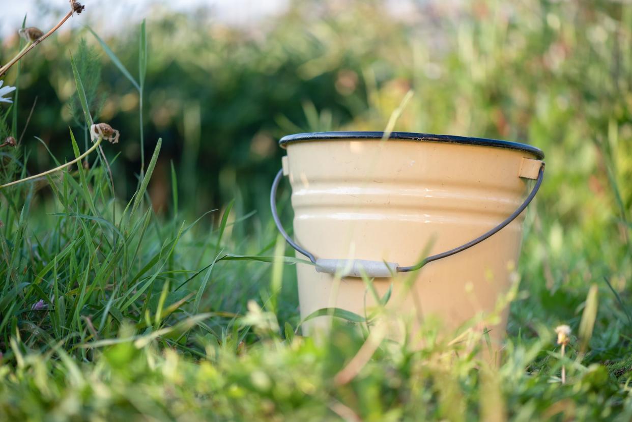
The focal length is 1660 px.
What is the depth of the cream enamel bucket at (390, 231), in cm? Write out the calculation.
Edges: (270, 190), (538, 190)
Actual size ≈ 27.7 cm
Size in the image = 538 - 270 = 268 px
Depth = focal length * actual size / size in the image = 1660 * 27.7 / 268 = 171.6 cm
